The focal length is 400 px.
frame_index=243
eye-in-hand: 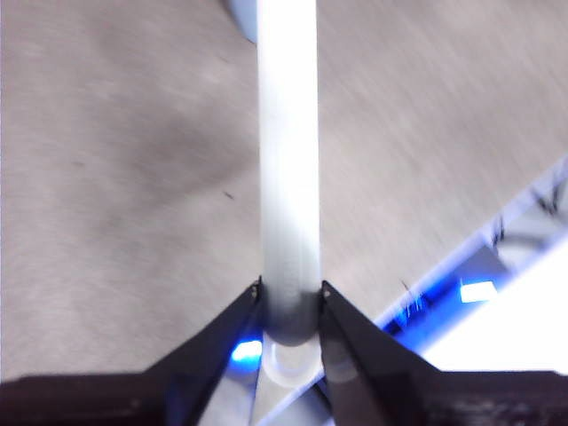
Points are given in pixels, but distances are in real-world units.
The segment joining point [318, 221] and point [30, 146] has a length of 30.1 centimetres.
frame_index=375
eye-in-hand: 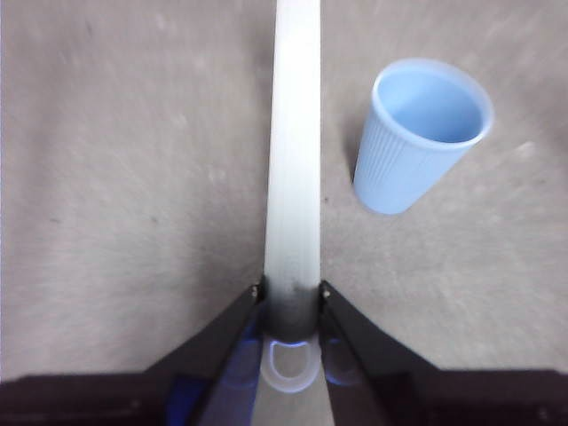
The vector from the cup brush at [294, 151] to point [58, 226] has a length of 25.8 centimetres.
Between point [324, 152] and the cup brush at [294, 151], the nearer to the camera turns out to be the cup brush at [294, 151].
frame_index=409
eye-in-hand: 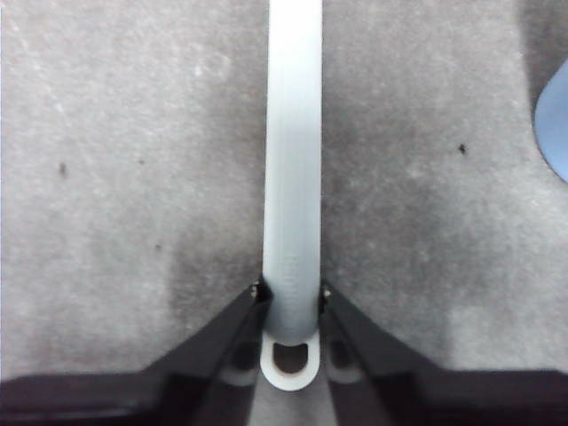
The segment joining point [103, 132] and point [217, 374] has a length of 10.6 centimetres.
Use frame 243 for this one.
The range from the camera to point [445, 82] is 34.6 centimetres.
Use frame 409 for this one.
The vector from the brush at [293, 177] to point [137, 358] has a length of 7.6 centimetres.
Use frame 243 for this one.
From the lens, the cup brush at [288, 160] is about 11.4 centimetres away.
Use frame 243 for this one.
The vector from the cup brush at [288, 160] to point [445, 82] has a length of 28.5 centimetres.
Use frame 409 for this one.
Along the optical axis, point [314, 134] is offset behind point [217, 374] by 4.4 centimetres.
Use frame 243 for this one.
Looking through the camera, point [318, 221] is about 12.0 centimetres away.
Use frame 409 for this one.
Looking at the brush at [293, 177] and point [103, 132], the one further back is point [103, 132].
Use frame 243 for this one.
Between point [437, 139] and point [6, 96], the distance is 35.7 centimetres.
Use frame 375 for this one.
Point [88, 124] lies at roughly 36.9 centimetres from the camera.
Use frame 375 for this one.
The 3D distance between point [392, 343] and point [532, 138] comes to 43.2 centimetres.
